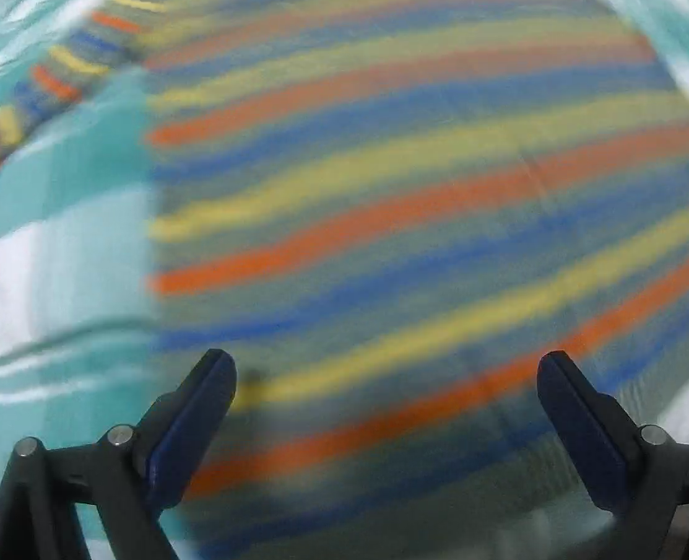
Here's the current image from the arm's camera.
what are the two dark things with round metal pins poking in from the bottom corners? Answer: they look like the fingers of the gripper.
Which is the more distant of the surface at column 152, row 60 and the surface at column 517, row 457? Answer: The surface at column 152, row 60
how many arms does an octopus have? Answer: an octopus has eight arms.
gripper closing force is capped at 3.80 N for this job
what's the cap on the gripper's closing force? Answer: 3.80 N
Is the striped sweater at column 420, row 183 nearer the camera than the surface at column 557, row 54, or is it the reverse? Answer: The striped sweater at column 420, row 183
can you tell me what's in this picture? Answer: a blurry close-up of a striped knit garment lying on a teal and white cloth, with two dark gripper fingers at the bottom.
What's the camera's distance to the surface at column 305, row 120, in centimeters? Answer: 18.5 cm
